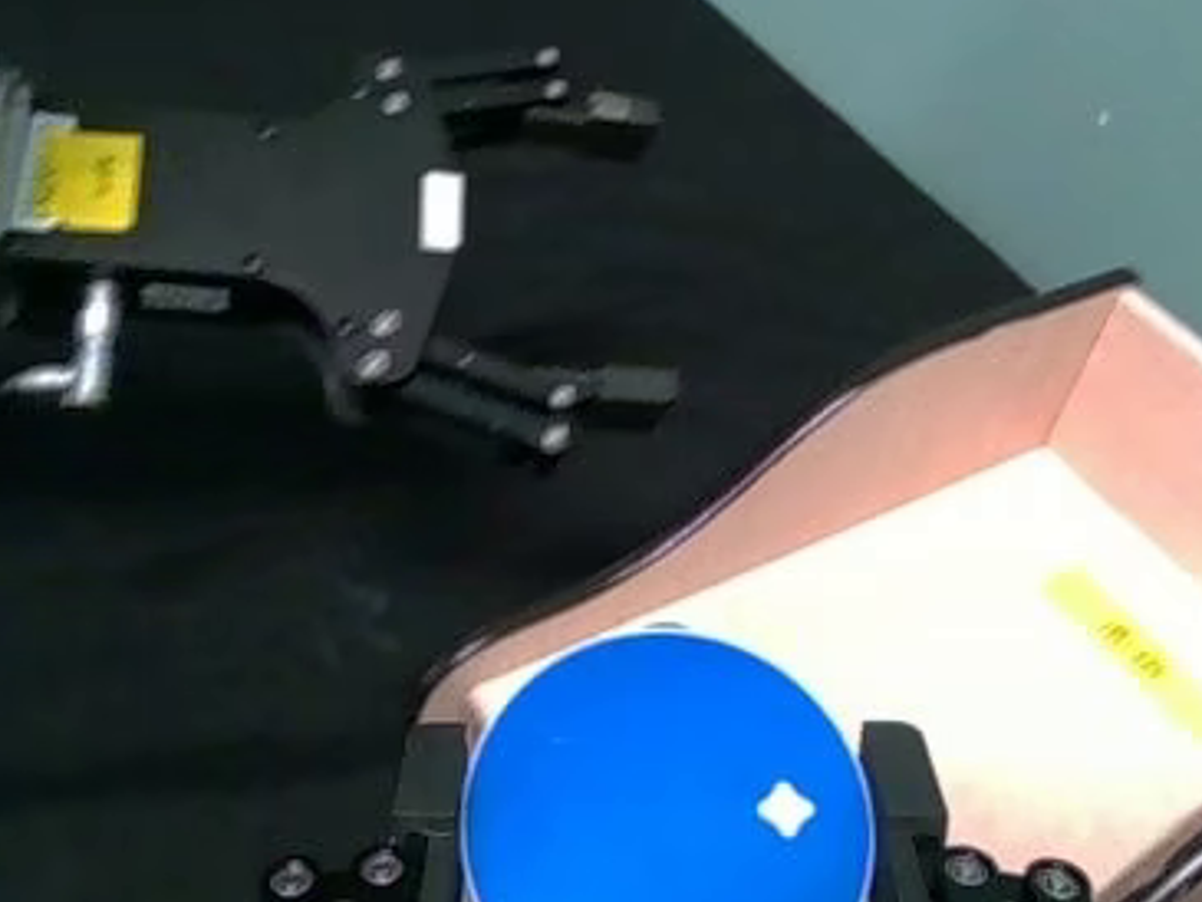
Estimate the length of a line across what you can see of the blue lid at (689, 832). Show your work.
True size ≈ 4.6 cm
Opposite edges: (462, 832), (871, 832)
Size in pixels = 871 - 462 = 409 px
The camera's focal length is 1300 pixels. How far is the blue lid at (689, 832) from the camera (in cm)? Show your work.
Depth = focal length × true size / size in pixels = 1300 × 4.6 / 409 = 14.6 cm
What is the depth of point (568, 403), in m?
0.287
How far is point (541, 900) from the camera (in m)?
0.142
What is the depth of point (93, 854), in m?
0.315
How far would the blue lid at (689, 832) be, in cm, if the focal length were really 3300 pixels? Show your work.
Depth = focal length × true size / size in pixels = 3300 × 4.6 / 409 = 37.1 cm
